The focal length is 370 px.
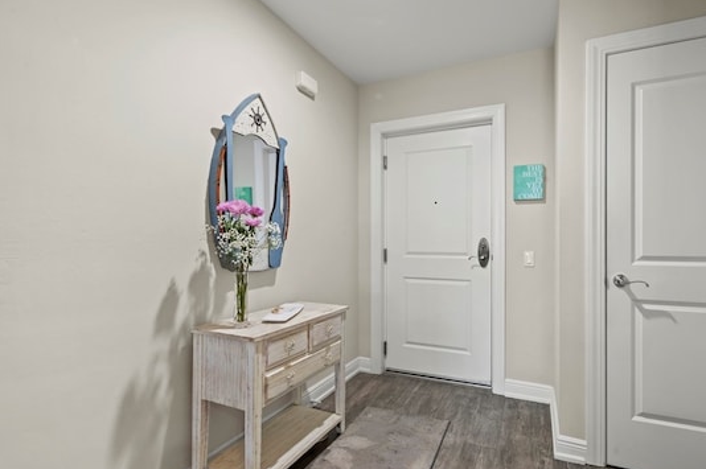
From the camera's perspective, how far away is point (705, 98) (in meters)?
1.61

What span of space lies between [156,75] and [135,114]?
21cm

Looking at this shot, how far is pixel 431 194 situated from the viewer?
298cm

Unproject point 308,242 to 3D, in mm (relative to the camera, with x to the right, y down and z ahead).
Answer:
(-301, 56, 2601)

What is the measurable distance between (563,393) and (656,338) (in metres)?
0.53

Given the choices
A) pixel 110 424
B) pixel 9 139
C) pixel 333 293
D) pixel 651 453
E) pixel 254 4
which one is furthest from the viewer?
pixel 333 293

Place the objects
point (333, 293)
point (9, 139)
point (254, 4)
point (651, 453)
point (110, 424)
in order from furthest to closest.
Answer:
point (333, 293) → point (254, 4) → point (651, 453) → point (110, 424) → point (9, 139)

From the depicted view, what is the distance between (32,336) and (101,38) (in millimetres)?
1059

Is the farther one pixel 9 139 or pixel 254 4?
pixel 254 4

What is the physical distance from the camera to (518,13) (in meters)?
2.20

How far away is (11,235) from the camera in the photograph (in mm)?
1197

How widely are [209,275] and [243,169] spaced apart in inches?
22.8

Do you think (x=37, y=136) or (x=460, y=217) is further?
(x=460, y=217)

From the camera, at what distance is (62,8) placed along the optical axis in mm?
1312

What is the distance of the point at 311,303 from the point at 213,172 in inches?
40.5

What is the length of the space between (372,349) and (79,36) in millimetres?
2710

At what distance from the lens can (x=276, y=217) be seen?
224 cm

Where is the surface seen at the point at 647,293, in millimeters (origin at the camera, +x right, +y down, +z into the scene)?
(1461, 295, 1715)

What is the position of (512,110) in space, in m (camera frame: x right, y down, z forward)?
(1.19, -0.93, 2.65)

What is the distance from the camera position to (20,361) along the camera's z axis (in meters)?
1.21

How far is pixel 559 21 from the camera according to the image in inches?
76.3

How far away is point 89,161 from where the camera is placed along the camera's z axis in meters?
1.38
